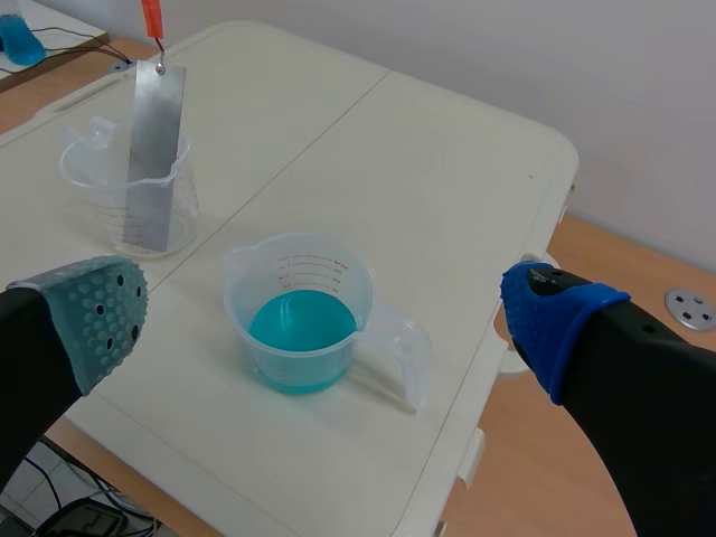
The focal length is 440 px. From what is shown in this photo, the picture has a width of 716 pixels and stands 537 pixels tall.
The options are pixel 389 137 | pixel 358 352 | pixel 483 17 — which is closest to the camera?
pixel 358 352

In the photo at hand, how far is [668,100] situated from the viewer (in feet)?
1.97

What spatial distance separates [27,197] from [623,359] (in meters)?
0.50

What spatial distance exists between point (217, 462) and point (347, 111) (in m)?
0.42

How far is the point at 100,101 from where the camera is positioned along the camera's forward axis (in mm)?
510

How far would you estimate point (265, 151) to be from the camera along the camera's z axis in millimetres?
484

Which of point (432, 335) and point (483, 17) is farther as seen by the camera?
point (483, 17)

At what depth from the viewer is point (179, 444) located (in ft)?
0.95

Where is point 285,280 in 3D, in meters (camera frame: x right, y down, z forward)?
(-0.058, 0.010, 0.321)

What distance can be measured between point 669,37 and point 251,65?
0.54 meters

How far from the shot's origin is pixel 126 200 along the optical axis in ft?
1.03

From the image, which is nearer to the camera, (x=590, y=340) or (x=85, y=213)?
(x=590, y=340)

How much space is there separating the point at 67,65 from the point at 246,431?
99.0 centimetres

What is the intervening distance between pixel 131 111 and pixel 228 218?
0.21 m

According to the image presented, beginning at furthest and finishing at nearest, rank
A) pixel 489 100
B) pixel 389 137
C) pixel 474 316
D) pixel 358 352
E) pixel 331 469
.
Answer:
pixel 489 100 > pixel 389 137 > pixel 474 316 > pixel 358 352 > pixel 331 469

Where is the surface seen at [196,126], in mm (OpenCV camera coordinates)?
(-193, -159, 499)

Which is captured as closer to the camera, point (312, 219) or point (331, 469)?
point (331, 469)

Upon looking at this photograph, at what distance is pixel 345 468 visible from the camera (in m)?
0.29

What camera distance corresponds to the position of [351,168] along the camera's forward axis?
0.48 m

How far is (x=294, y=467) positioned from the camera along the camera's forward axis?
0.951ft

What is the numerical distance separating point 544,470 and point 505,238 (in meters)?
0.28

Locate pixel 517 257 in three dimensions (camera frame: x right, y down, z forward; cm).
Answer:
(14.9, -0.8, 42.7)

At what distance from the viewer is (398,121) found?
1.773ft
